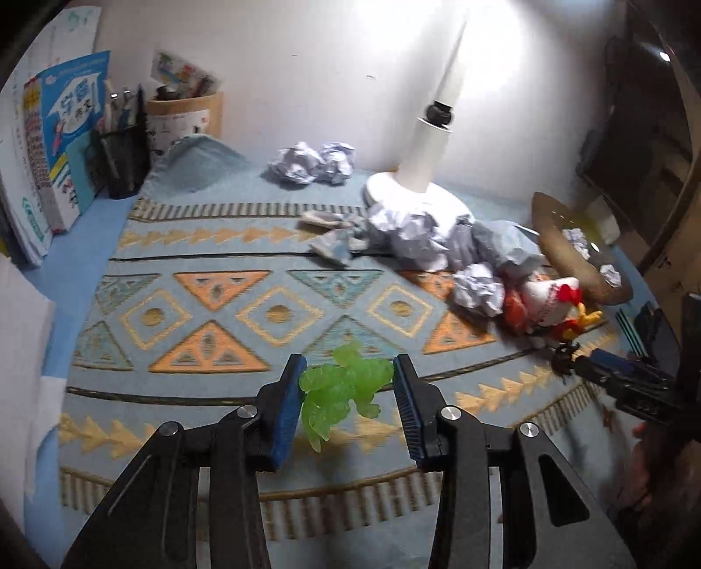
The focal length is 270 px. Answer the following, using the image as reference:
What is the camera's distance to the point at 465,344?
0.213 metres

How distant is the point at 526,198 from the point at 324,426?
23.90 inches

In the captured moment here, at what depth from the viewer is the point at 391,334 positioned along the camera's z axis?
20.4cm

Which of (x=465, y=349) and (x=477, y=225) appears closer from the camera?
(x=465, y=349)

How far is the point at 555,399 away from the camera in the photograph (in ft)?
0.620

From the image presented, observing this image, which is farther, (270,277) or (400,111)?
(400,111)

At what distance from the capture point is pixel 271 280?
213mm

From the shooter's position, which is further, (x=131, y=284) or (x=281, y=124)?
(x=281, y=124)

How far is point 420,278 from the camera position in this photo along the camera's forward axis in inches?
10.03

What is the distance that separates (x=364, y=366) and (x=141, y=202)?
0.940 ft

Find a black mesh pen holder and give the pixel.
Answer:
(123,162)

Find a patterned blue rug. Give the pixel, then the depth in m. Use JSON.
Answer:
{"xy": [272, 280], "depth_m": 0.213}

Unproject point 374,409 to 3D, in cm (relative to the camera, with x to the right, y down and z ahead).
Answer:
(1.3, 5.6, 12.0)

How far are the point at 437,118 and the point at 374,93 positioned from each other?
96mm

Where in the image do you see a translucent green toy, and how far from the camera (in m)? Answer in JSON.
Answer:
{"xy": [342, 390], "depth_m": 0.105}

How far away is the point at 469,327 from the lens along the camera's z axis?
22.7 centimetres

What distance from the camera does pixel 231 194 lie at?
281 mm

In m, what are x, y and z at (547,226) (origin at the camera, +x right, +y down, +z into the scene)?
(0.296, -0.097, 0.307)

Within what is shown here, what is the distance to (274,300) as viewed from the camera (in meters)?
0.201

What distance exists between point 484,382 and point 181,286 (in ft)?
0.846
